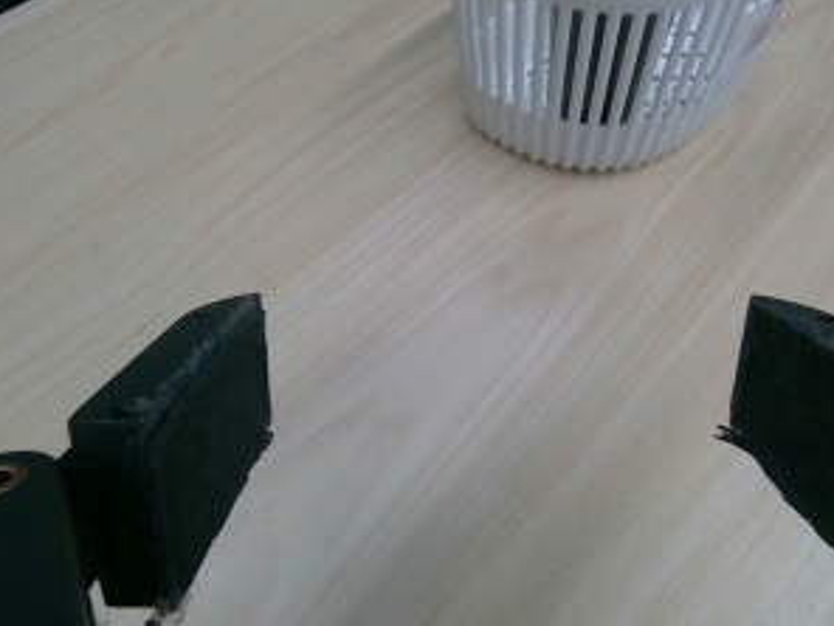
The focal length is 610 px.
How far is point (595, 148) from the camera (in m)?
0.254
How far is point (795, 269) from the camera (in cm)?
24.0
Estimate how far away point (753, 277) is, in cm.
23.9
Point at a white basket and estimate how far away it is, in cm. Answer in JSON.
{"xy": [612, 35], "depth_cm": 20.3}
